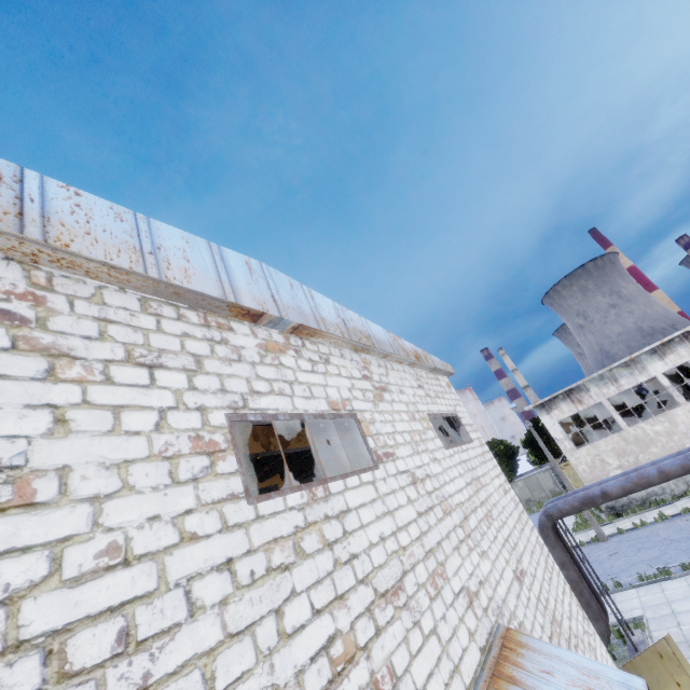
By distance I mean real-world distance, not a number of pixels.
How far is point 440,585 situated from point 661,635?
565 inches

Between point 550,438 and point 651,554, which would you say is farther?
point 550,438

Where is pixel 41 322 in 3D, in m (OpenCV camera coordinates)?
(-2.64, -0.19, 3.00)

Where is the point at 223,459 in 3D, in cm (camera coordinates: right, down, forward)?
(-127, 121, 362)

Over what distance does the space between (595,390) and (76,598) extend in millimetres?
34897

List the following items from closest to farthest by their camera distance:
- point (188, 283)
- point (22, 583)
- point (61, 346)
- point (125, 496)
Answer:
point (22, 583) → point (125, 496) → point (61, 346) → point (188, 283)

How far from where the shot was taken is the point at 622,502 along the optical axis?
2667 cm

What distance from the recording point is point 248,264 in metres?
5.74

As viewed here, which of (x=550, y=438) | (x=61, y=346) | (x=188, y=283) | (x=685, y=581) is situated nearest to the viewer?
(x=61, y=346)

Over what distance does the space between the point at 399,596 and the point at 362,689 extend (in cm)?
124

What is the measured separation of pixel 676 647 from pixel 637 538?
21.7 m

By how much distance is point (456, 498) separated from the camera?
7617 mm

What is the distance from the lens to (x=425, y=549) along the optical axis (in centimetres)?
556

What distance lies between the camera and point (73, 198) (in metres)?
3.66

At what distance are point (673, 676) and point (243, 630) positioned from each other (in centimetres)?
731

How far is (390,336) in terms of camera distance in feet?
31.5

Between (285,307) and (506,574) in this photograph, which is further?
(506,574)

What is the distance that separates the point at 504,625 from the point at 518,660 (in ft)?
2.70

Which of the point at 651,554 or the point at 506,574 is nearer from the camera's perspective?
the point at 506,574

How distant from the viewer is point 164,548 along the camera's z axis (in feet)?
9.02

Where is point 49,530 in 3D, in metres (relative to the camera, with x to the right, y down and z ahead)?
(-1.97, 1.24, 2.29)

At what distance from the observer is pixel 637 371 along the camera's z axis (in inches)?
1080

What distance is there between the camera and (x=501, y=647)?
5402 mm
